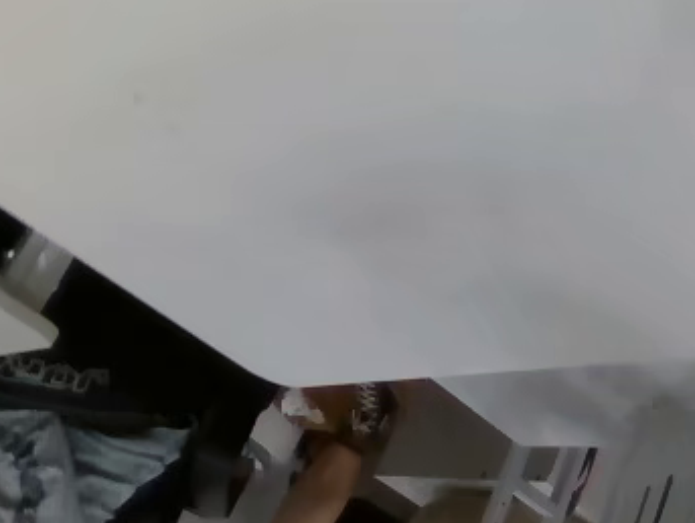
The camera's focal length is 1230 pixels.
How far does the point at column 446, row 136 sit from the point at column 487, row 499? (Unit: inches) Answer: 54.7 in.
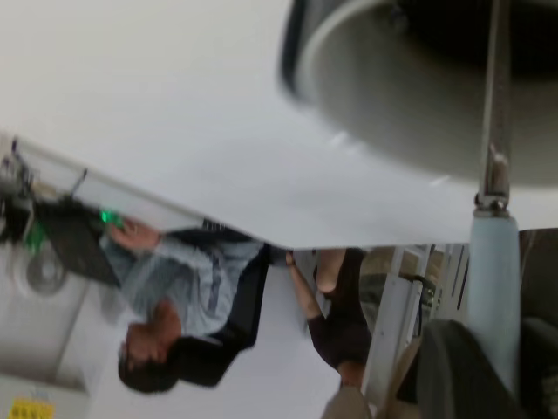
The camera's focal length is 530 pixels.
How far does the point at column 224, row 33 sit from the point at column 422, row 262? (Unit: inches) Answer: 56.1 in.
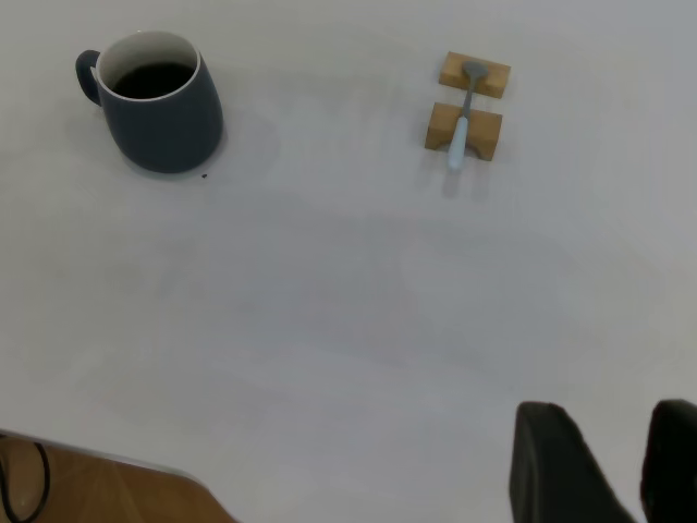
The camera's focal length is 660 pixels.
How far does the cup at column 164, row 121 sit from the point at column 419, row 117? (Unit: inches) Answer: 8.8 in.
